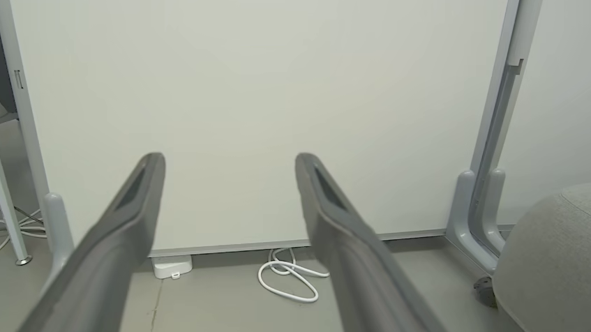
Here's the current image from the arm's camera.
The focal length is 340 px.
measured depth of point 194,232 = 0.795 meters
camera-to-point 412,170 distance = 0.852 meters
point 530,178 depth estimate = 0.942 meters
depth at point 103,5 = 0.549 meters
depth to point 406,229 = 0.925 meters
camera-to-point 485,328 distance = 0.776 meters
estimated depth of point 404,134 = 0.805 meters
